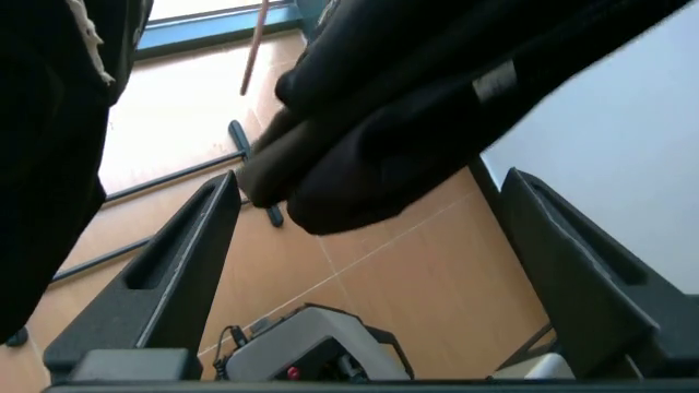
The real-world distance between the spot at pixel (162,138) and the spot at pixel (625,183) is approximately 1.57 m.
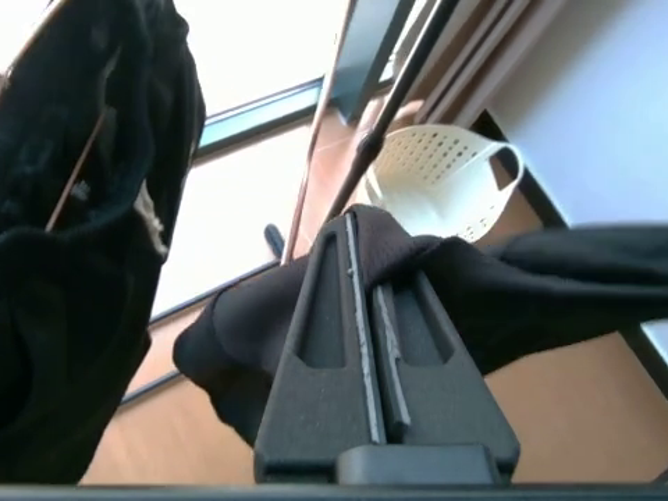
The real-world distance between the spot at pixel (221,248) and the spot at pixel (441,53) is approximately 0.92 m.
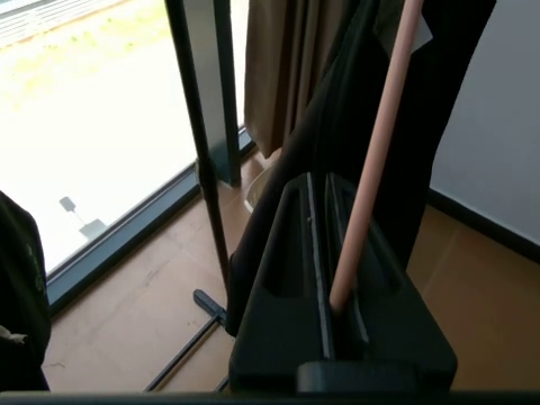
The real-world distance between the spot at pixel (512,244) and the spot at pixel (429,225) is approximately 0.34 m.
